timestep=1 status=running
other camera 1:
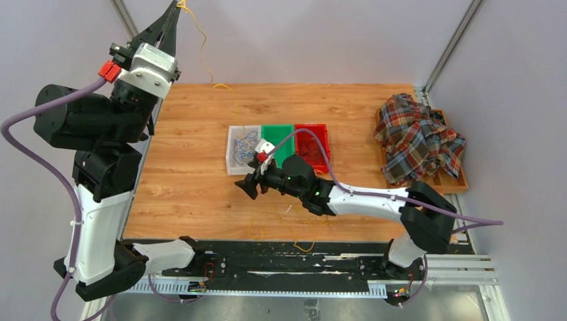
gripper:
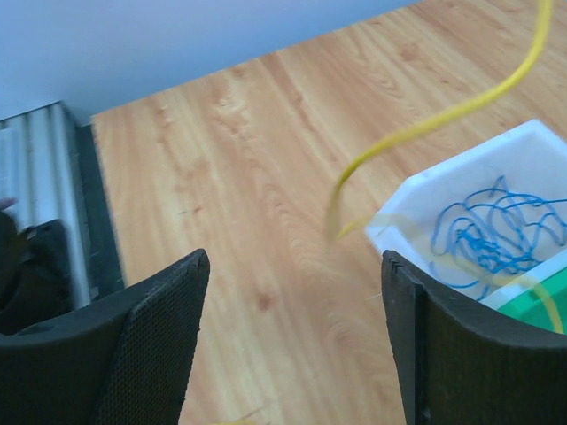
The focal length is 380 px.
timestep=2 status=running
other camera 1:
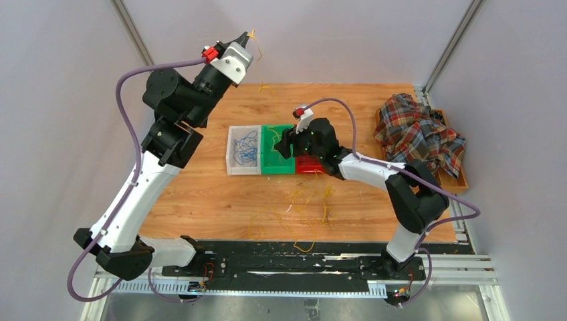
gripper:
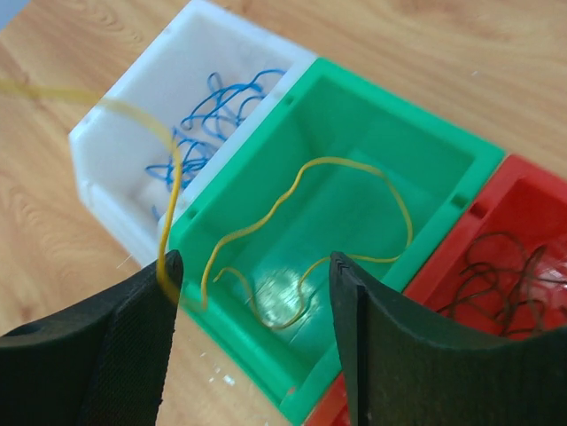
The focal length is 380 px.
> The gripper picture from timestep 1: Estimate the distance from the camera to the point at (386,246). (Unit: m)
0.327
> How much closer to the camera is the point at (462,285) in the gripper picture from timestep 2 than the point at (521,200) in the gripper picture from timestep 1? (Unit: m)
0.115
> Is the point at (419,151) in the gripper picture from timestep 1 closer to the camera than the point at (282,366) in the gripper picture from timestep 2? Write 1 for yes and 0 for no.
0
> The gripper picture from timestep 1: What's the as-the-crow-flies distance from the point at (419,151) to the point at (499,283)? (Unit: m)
0.170
